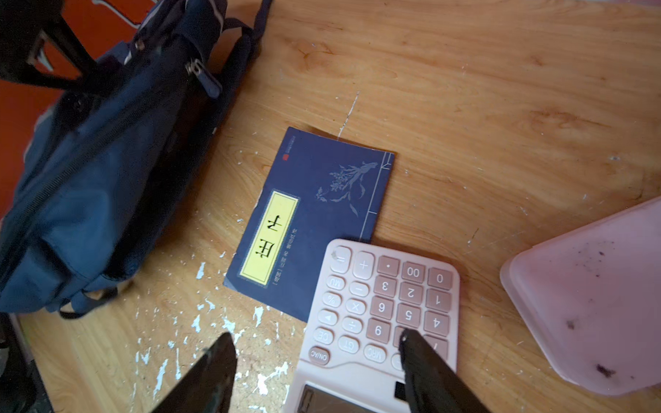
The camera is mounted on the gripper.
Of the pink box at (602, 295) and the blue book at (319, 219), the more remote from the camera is the blue book.
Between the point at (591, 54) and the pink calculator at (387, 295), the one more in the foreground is the pink calculator at (387, 295).
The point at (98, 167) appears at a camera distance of 8.5 in.
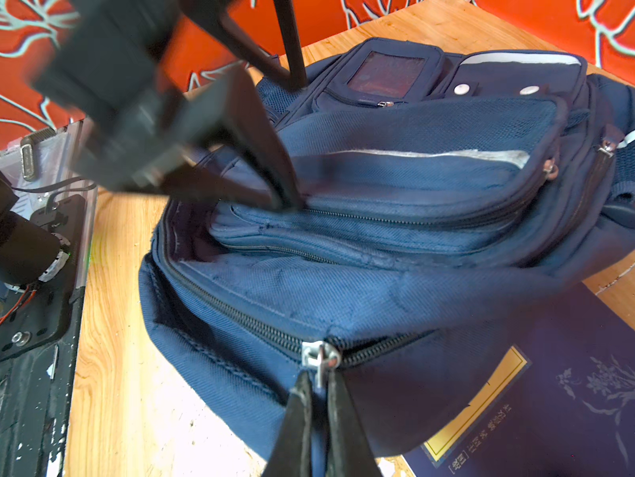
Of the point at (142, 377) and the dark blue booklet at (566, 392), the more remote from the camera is the point at (142, 377).
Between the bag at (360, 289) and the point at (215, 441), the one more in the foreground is the bag at (360, 289).
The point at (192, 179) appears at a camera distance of 4.7 in.
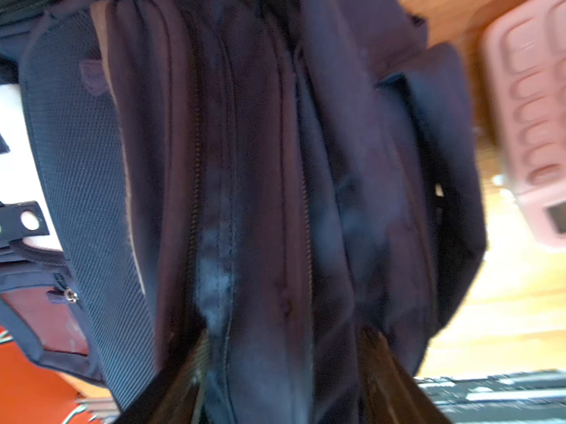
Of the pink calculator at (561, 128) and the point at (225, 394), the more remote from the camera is the pink calculator at (561, 128).
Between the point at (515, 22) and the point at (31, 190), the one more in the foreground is the point at (515, 22).
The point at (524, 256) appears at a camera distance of 8.5 in.
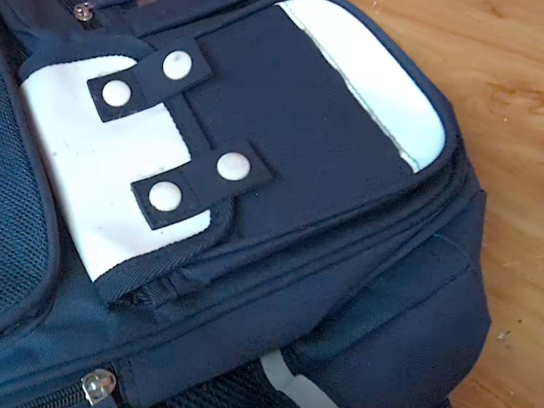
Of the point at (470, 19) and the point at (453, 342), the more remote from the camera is the point at (470, 19).
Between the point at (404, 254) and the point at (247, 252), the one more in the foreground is the point at (247, 252).
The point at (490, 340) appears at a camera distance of 11.4 in.
